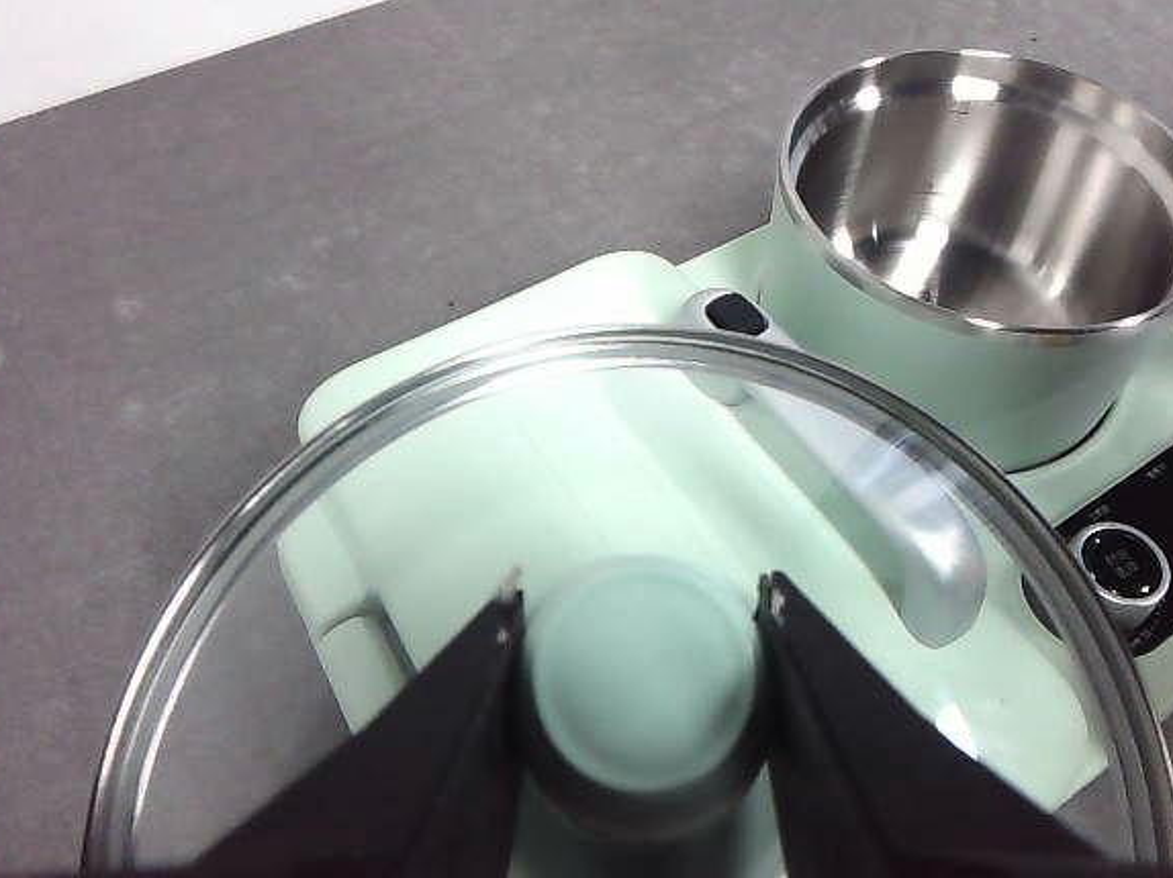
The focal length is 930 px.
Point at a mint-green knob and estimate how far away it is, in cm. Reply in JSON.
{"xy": [642, 725], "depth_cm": 10.2}
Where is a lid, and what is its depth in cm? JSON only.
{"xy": [642, 470], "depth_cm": 31.6}
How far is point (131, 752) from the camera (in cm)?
14.1
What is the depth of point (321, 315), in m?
0.485
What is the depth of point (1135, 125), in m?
0.371
